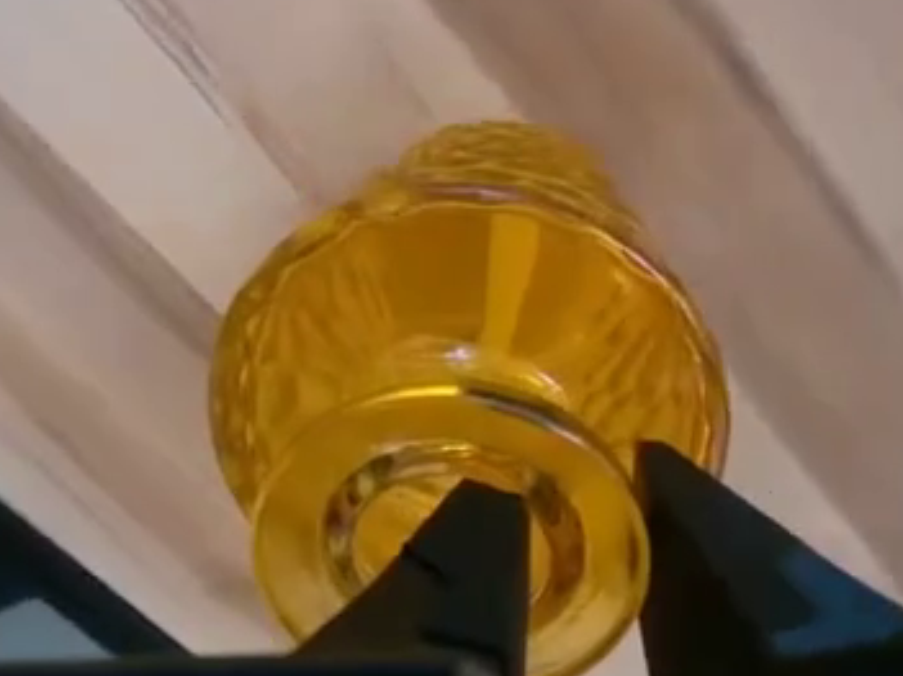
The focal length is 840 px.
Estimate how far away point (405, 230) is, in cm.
10.4
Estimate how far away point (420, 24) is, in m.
0.170
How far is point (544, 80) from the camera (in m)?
0.173
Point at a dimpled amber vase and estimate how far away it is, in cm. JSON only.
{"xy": [466, 340], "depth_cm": 10.1}
